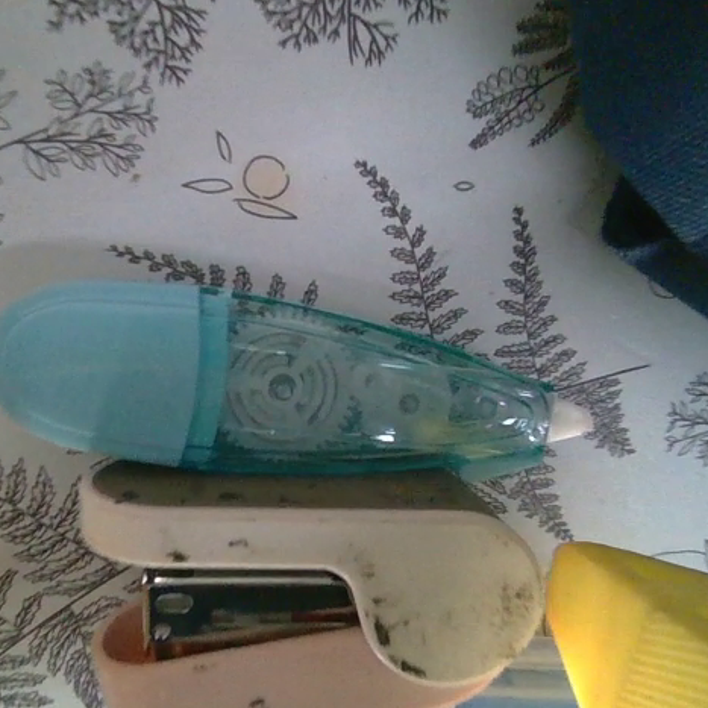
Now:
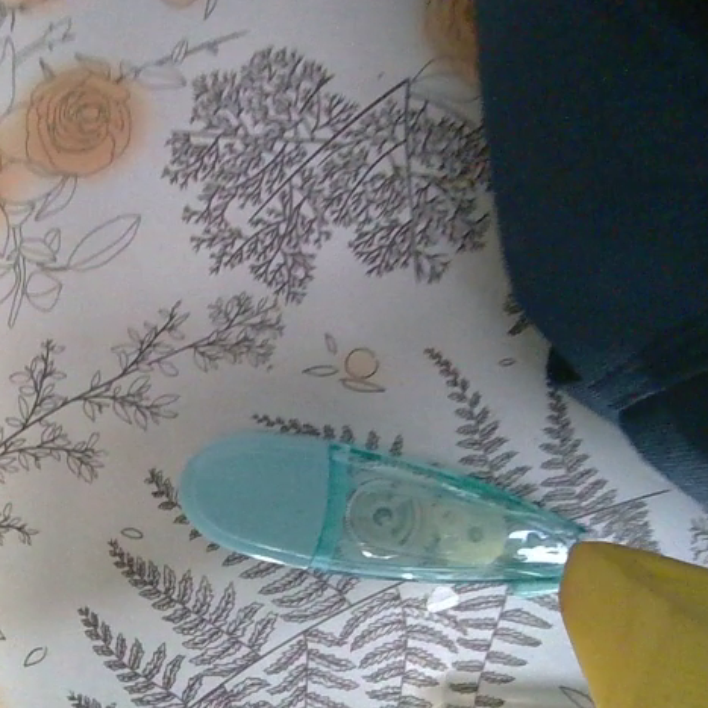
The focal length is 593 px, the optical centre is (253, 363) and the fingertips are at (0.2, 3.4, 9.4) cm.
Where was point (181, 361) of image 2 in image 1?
[5, 162]
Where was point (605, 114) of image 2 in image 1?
out of view
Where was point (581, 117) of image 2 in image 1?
out of view
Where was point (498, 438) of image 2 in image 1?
[444, 291]
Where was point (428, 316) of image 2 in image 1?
[361, 113]
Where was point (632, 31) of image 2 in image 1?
out of view
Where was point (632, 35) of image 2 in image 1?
out of view
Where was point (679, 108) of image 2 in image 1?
out of view
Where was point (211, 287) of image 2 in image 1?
[50, 51]
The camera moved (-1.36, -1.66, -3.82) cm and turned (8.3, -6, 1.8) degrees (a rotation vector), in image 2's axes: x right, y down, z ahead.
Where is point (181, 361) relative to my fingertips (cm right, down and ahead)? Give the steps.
Same point in image 1: (5, 162)
Lens distortion: small
Corrected for the turn = (5, 162) rotated by (-8.3, 6, -1.8) degrees = (78, 266)
Parallax in x = 78 - 181 = -103 px
Pixels from centre = 78 - 253 = -175 px
Depth = (focal length × move right - pixels from centre × move ahead) / parallax = (593 × (-1.36) - (-175) × (-3.82)) / (-103) = (-806.48 - 668.5) / (-103) = -1474.98 / (-103) = 14.3 cm
Right of the camera = (x - centre x) × depth / focal length = (181 - 253) × 14.3 / 593 = -1.7 cm
Down from the camera = (y - centre y) × depth / focal length = (361 - 363) × 14.3 / 593 = 0.0 cm
From the fingertips = (right, down, depth) - fingertips = (-1.7, 0.0, 14.3) - (0.2, 3.4, 9.4) = (-1.9, -3.4, 4.9) cm
Between the fingers? no
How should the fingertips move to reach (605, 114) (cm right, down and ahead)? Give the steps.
Same point in image 1: out of view, so can't triangulate
Estimated depth ≈ 9.4 cm
Right of the camera = (x - centre x) × depth / focal length = (605 - 253) × 9.4 / 593 = 5.6 cm
Down from the camera = (y - centre y) × depth / focal length = (114 - 363) × 9.4 / 593 = -3.9 cm
From the fingertips = (right, down, depth) - fingertips = (5.6, -3.9, 9.4) - (0.2, 3.4, 9.4) = (5.4, -7.3, 0.0) cm
Between the fingers? no
